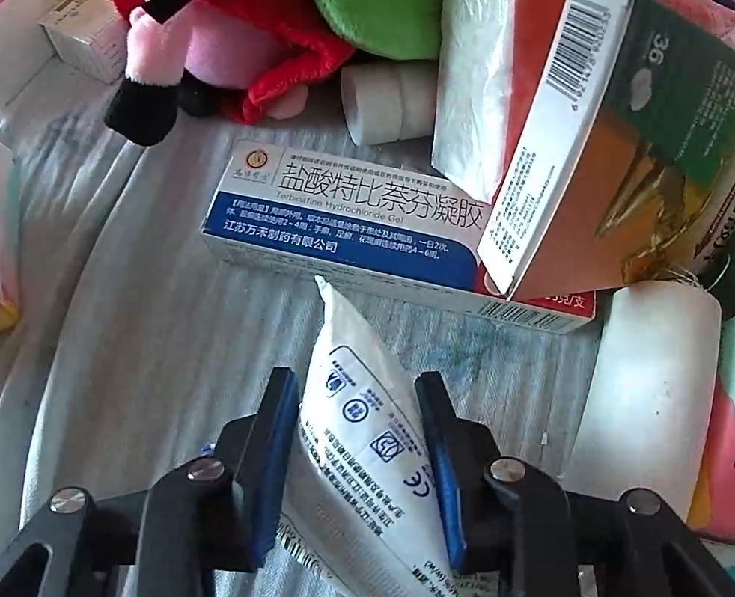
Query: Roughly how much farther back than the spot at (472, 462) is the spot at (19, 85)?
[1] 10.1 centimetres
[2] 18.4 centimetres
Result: 1
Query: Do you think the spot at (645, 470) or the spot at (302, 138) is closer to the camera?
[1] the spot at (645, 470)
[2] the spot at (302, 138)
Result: 1
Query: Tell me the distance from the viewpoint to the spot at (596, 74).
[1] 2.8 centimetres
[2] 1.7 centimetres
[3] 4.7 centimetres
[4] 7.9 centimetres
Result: 4
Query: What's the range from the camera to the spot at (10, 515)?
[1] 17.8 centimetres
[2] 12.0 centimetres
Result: 2
